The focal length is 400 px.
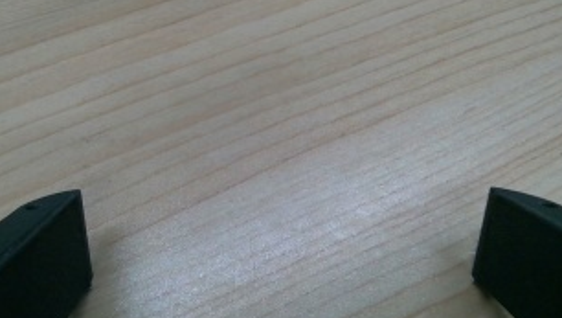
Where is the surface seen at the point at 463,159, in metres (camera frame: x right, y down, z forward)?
(0.069, 0.000, 0.160)

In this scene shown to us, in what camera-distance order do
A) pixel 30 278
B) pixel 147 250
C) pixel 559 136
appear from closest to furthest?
pixel 30 278
pixel 147 250
pixel 559 136

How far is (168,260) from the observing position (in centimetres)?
13.0

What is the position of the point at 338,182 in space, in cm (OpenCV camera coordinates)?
(2.1, 0.9, 15.1)

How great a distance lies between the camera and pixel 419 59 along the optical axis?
0.184 meters

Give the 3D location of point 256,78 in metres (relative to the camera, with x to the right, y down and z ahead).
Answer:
(-0.011, -0.035, 0.174)

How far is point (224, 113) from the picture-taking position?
0.535ft

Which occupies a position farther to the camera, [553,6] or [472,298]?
[553,6]

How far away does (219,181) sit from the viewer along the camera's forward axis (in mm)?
147

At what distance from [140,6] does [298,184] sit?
12.1 cm

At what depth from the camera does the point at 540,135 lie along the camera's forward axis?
16.8 centimetres

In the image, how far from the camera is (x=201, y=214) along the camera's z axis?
0.140 meters

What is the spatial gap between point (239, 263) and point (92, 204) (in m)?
0.058

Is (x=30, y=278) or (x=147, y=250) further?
(x=147, y=250)

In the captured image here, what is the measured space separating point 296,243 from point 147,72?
0.098 meters

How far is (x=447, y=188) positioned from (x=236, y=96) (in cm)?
8.9

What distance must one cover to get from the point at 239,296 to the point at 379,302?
45 millimetres

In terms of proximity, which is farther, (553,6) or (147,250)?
(553,6)

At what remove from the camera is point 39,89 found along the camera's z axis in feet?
0.536

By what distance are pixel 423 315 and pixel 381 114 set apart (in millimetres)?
78

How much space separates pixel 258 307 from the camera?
0.125 meters

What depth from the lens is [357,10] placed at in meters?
0.199

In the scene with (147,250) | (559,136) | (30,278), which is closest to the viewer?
(30,278)
